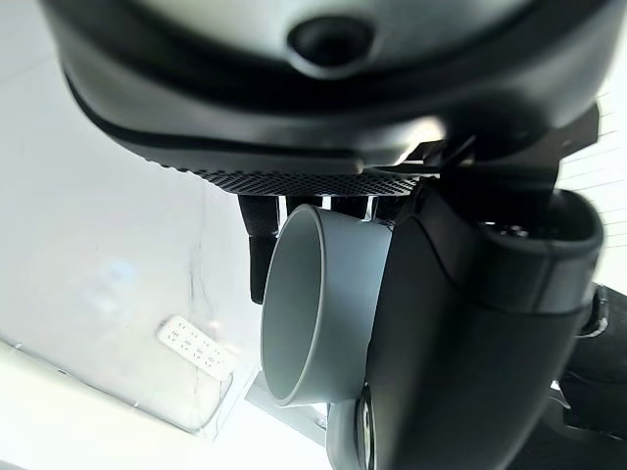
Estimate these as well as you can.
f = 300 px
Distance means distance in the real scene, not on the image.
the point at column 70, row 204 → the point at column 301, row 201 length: 22 in.
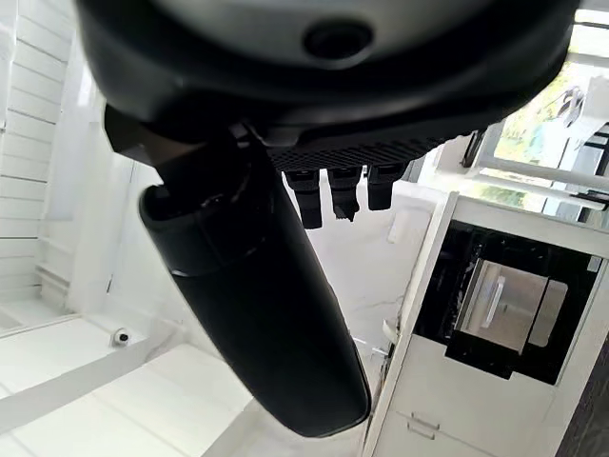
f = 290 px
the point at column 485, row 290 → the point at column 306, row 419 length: 49 in.
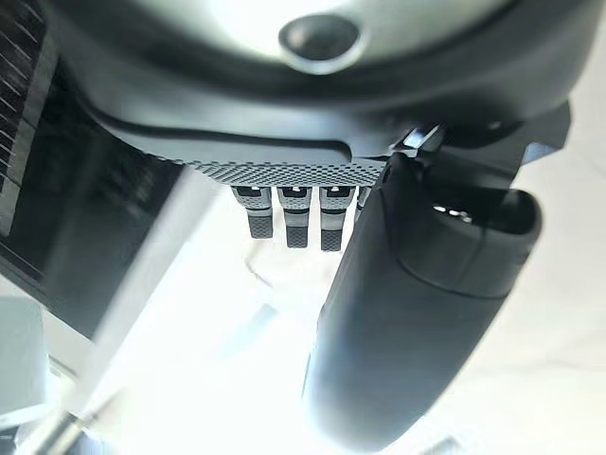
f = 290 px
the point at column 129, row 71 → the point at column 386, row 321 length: 3 in.
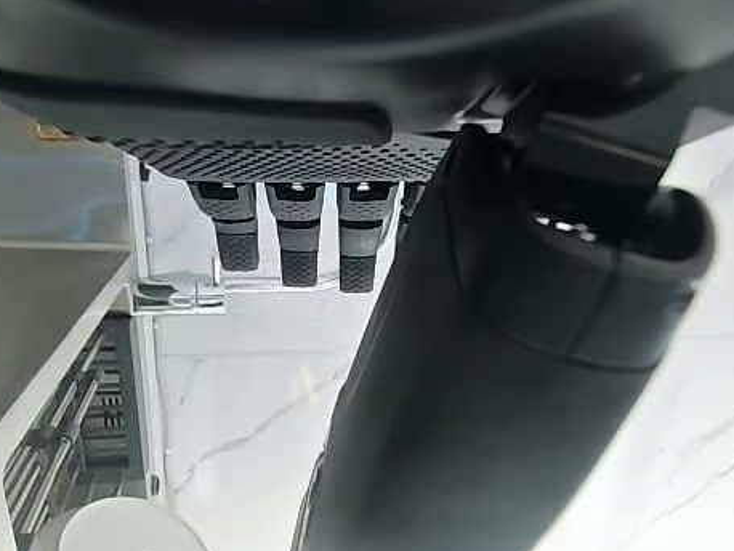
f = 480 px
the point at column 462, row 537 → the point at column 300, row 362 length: 28 in.
